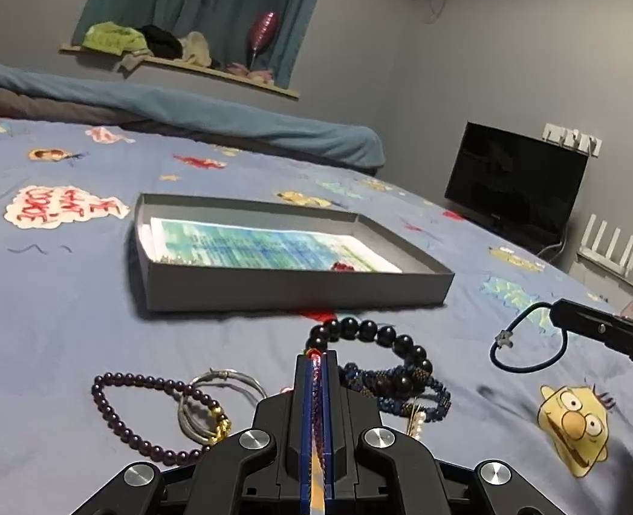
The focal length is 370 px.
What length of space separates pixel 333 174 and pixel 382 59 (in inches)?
75.93

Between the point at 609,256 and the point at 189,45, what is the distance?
271.5cm

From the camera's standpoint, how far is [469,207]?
1765mm

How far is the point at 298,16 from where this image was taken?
2198 millimetres

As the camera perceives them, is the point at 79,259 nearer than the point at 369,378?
No

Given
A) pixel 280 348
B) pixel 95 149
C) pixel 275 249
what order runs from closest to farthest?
pixel 280 348 → pixel 275 249 → pixel 95 149

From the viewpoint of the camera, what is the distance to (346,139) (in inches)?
54.67

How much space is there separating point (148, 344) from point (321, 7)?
267.6cm

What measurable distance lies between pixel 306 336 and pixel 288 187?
0.561 metres

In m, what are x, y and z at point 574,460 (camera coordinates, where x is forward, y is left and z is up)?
(0.178, -0.174, -0.134)

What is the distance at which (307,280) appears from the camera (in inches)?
10.94

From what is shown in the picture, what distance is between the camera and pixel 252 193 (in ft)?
2.106

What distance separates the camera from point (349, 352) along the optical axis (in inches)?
9.86

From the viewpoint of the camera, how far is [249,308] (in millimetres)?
266

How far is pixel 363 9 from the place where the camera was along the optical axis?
90.41 inches

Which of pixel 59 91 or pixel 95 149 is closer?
pixel 95 149

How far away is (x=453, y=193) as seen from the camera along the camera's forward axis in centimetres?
185.4

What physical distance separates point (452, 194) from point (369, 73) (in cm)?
129.1

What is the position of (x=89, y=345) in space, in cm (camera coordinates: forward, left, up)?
(18.0, 13.0, -4.9)

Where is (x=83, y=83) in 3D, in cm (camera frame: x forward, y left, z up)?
(92.9, 74.4, 56.8)

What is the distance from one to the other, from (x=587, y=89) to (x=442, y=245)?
1.543 m

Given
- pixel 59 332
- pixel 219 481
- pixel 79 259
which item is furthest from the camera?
pixel 79 259

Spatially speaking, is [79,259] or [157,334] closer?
[157,334]
